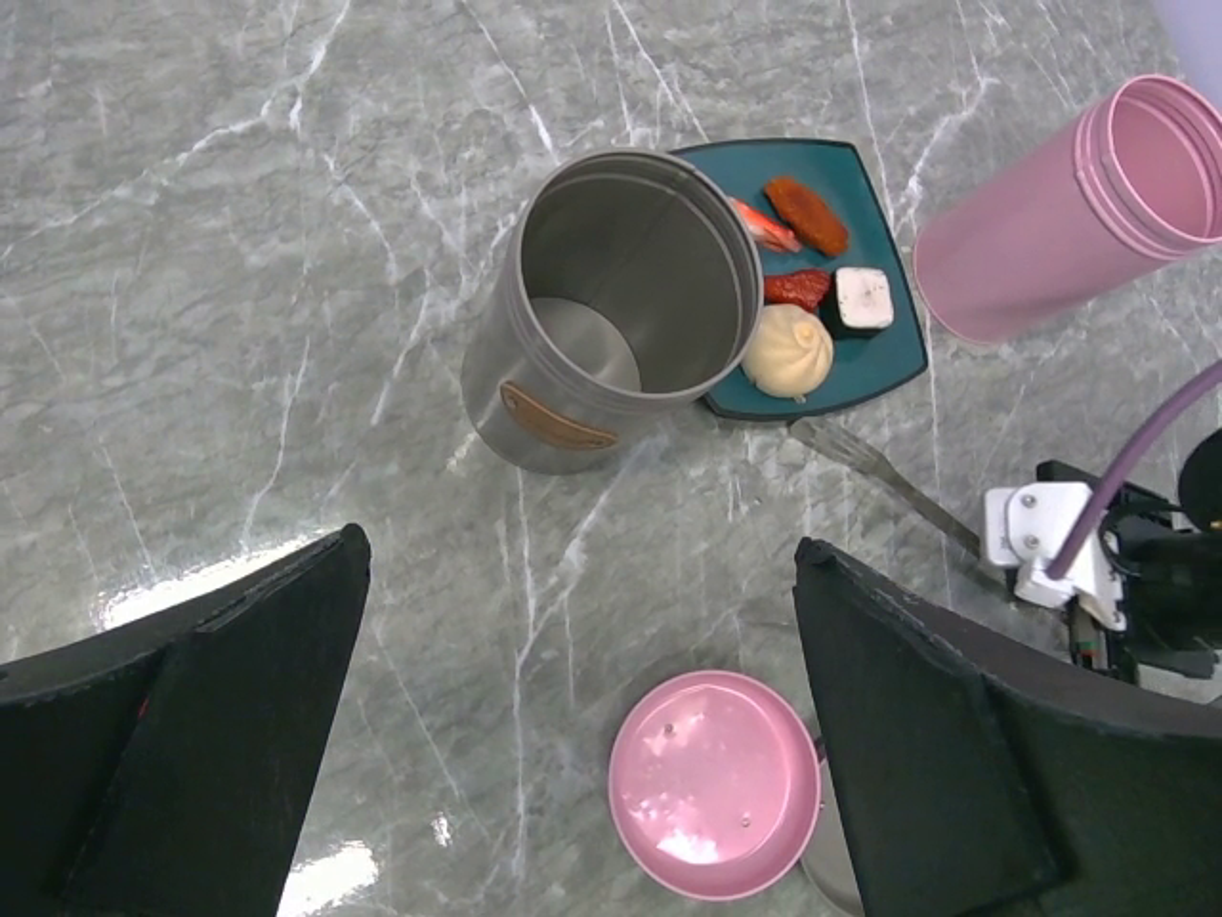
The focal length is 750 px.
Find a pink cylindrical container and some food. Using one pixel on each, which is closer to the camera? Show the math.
Pink cylindrical container: at (1117, 199), depth ≈ 39.8 cm
Food: at (795, 201), depth ≈ 49.0 cm
Compare the depths: 39.8 < 49.0
Closer to the camera: pink cylindrical container
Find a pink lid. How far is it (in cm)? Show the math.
Location: (715, 765)
Edge pixels: (610, 785), (820, 785)
Apparent size = 820 - 610 = 210 px
Actual size ≈ 11.2 cm
Depth = focal length * actual size / apparent size = 750 * 11.2 / 210 = 40.0 cm
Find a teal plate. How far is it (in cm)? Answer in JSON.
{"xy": [875, 363], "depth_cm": 49.0}
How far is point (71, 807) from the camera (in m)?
0.069
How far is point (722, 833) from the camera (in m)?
0.400
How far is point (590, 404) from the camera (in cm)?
29.5
